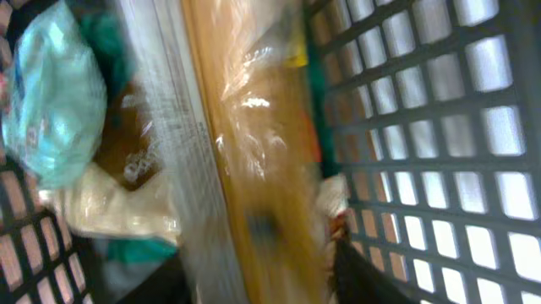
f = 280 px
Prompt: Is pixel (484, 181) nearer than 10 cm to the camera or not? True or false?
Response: false

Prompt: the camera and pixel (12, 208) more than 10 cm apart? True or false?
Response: true

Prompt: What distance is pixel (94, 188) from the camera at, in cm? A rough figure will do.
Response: 19

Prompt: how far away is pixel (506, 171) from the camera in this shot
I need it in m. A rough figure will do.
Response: 0.16

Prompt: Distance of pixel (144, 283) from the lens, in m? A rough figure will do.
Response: 0.06

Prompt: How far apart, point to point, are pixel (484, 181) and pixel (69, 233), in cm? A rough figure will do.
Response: 30

